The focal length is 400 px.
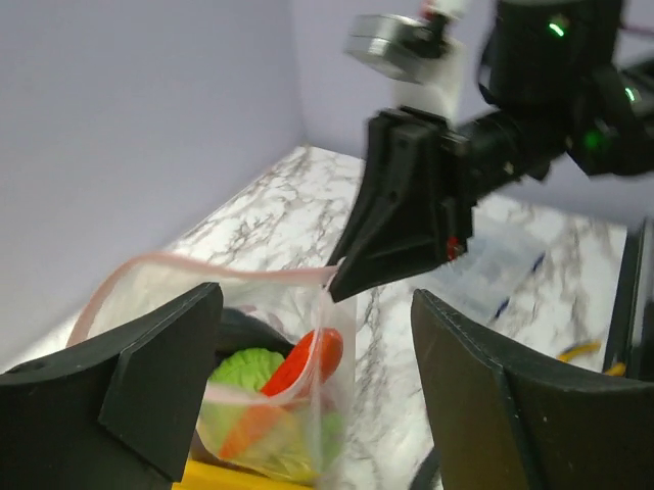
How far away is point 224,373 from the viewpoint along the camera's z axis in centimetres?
37.0

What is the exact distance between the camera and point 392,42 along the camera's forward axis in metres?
0.209

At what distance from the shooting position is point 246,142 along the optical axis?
0.857m

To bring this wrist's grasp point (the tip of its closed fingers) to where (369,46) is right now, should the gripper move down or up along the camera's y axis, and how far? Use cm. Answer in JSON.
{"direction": "up", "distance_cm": 12.7}

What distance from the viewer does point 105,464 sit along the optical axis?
7.7 cm

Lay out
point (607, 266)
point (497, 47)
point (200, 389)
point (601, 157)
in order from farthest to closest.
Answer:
1. point (607, 266)
2. point (601, 157)
3. point (497, 47)
4. point (200, 389)

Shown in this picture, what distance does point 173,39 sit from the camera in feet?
2.078

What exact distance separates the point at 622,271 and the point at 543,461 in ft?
2.324

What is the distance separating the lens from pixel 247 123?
2.751 feet

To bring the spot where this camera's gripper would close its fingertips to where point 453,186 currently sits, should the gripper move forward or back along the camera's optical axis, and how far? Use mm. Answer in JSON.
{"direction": "forward", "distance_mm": 94}

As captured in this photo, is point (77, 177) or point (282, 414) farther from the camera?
point (77, 177)

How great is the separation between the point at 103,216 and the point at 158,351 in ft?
2.074

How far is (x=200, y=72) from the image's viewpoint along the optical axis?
698 mm

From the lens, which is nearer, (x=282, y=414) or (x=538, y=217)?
(x=282, y=414)

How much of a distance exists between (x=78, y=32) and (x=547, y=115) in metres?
0.573

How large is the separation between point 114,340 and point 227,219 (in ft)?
2.411

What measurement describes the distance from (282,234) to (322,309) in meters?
0.479

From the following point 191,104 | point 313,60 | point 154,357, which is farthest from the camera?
point 313,60

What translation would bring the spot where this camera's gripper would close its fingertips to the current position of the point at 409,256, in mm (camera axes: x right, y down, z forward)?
(60, -14, 123)

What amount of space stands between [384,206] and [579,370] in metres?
0.183

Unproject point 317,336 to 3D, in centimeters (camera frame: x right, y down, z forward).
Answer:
(-0.9, 6.5, 30.0)

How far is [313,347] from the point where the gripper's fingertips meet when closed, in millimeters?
163

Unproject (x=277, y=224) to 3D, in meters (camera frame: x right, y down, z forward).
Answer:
(-0.102, -0.050, 0.781)

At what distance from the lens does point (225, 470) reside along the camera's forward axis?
389mm

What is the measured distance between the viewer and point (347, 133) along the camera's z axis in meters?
0.958

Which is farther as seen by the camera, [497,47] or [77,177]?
[77,177]

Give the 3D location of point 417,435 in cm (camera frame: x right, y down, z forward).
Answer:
(10.3, 21.7, 46.6)
